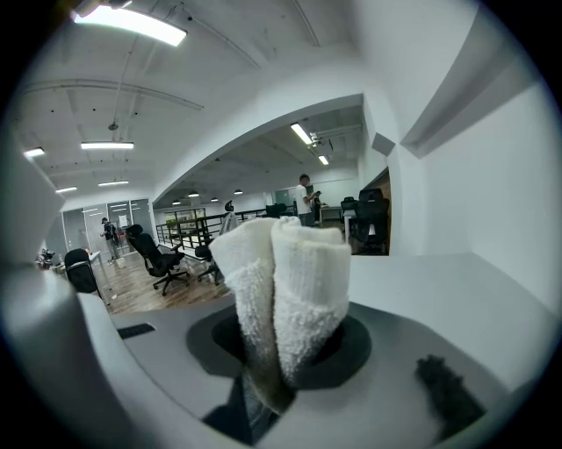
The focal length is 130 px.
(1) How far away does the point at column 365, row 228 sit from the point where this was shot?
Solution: ~1.825 m
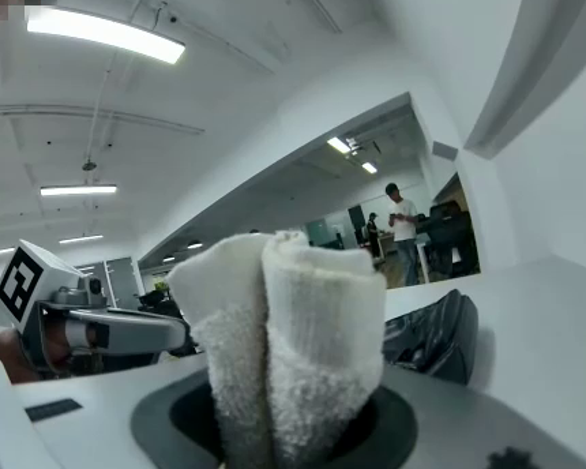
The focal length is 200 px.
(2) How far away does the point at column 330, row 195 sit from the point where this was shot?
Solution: ~5.613 m
